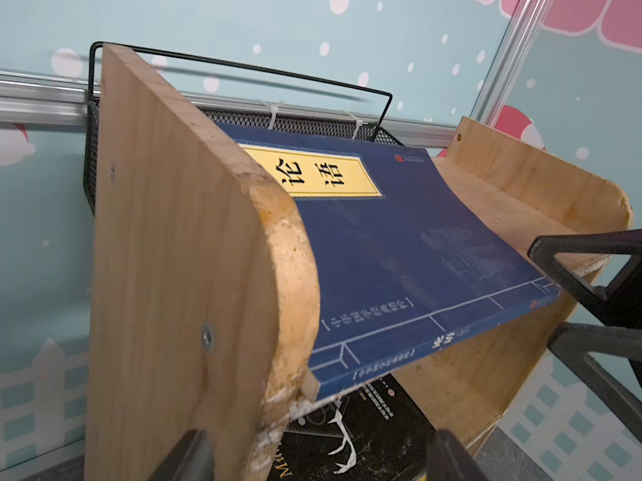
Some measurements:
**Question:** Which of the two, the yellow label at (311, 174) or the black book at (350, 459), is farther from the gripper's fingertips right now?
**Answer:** the black book

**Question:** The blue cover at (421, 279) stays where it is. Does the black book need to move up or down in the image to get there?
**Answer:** up

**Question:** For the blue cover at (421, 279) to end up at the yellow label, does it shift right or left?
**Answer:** left

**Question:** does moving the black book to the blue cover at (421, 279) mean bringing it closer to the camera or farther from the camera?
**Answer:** closer

